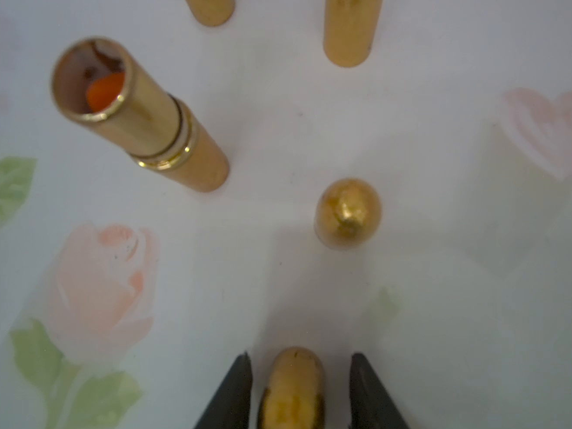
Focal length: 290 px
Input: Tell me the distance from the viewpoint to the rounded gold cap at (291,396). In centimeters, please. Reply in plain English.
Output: In this image, the depth of the rounded gold cap at (291,396) is roughly 7.6 centimeters.
